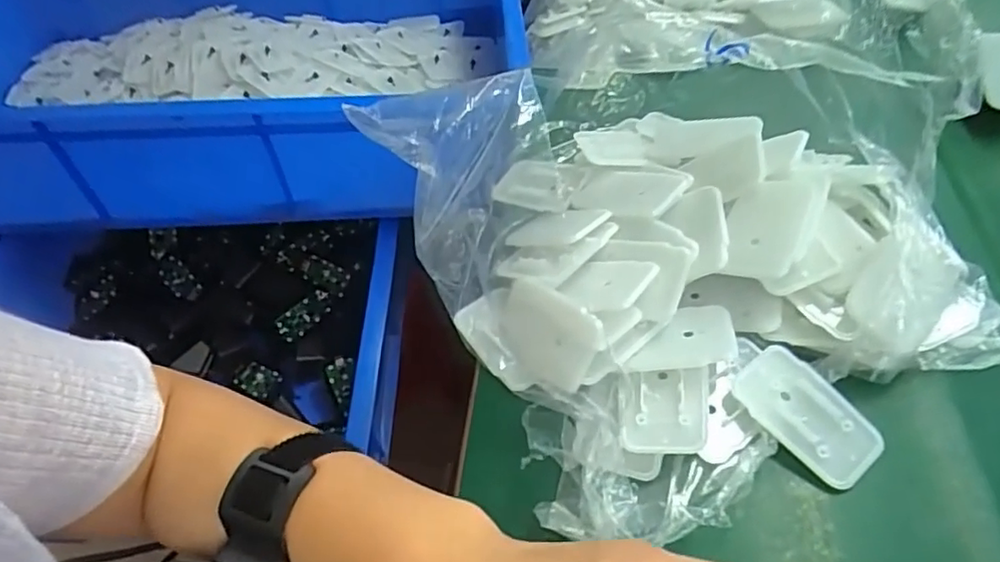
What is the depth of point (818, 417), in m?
0.30
